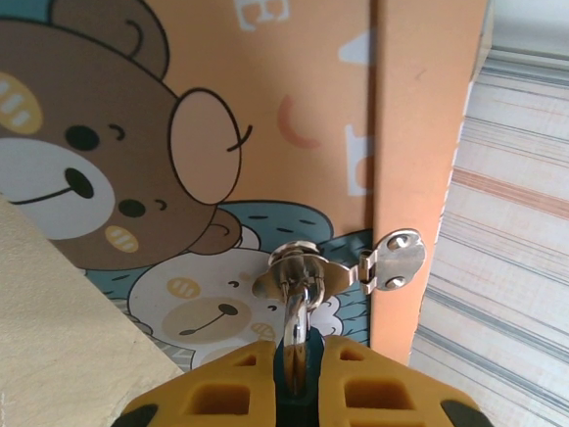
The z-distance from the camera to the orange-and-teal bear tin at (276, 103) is 5.7 centimeters.
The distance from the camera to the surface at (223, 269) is 8.4 centimeters.
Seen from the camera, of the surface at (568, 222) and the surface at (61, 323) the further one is the surface at (568, 222).
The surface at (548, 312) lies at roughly 61.7 centimeters from the camera.
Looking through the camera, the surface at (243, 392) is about 7.0 centimeters away.
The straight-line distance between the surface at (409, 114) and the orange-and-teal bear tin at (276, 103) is 2.0 centimeters.
